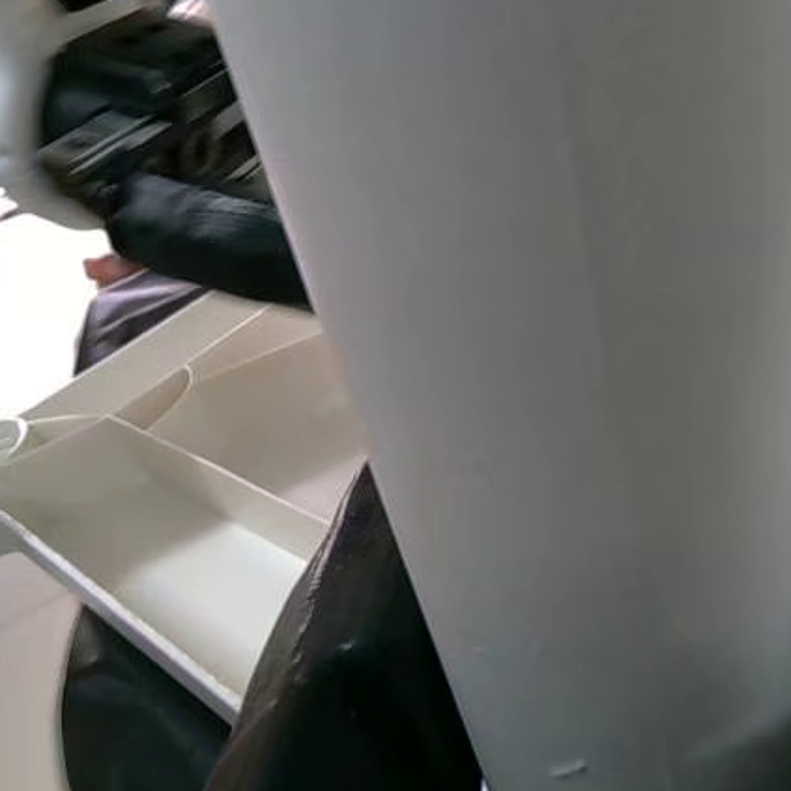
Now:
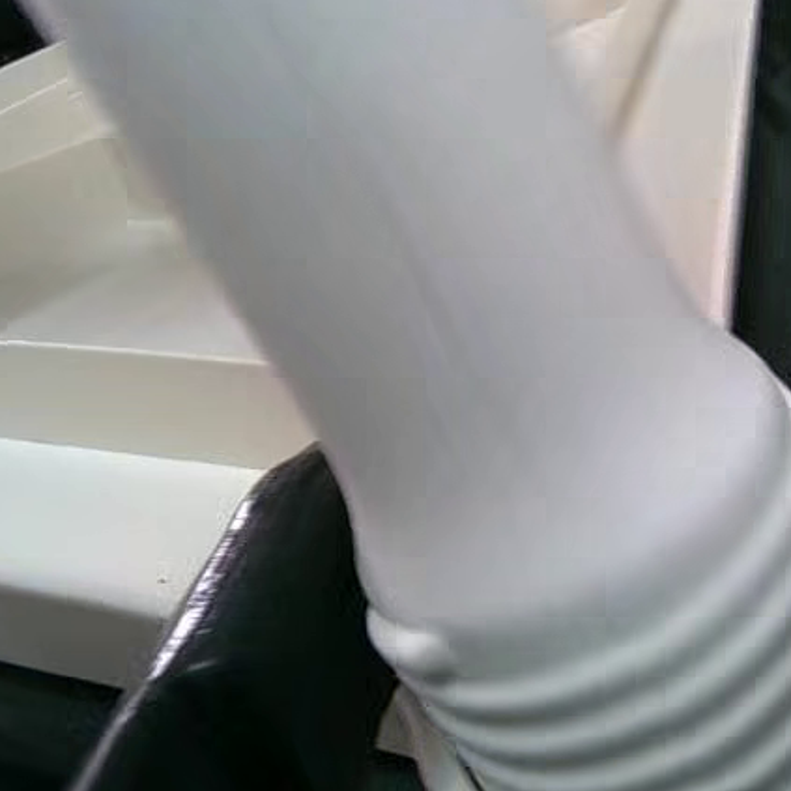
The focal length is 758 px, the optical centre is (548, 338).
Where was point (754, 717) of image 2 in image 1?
out of view
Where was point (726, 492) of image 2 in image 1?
out of view
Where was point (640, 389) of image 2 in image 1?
out of view
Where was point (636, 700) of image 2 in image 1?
out of view
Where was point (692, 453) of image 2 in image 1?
out of view
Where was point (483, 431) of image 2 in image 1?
out of view
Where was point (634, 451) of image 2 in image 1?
out of view
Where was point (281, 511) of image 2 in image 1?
on the gripper
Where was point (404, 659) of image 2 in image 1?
out of view
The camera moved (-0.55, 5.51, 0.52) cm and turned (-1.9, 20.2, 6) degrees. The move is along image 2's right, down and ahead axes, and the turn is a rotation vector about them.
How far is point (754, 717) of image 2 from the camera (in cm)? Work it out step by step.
Match in image 1: out of view, so can't triangulate
Depth ≈ 5.9 cm
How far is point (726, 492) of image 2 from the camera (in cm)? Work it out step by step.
Match in image 1: out of view, so can't triangulate
Depth ≈ 5.7 cm
